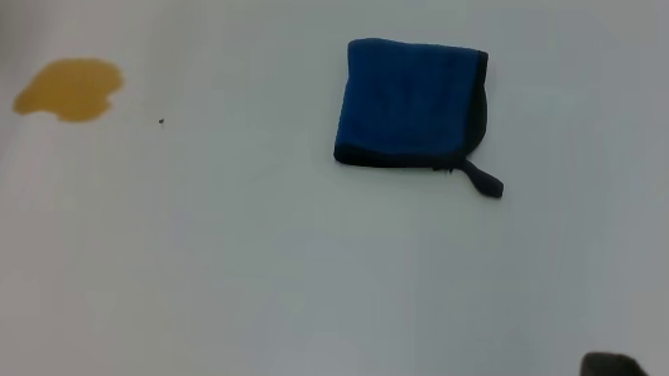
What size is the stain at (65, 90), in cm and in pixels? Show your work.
Actual span ≈ 7.0 cm
Edge pixels: (24, 90), (116, 90)
Span in the image = 116 − 24 = 92 px
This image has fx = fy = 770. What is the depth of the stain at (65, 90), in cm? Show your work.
Depth = focal length × actual span ÷ span in the image = 770 × 7.0 ÷ 92 = 58.6 cm
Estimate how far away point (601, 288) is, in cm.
51.2
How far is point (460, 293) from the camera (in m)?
0.510
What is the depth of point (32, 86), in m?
0.600
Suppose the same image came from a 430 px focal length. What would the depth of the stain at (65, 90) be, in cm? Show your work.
Depth = focal length × actual span ÷ span in the image = 430 × 7.0 ÷ 92 = 32.7 cm
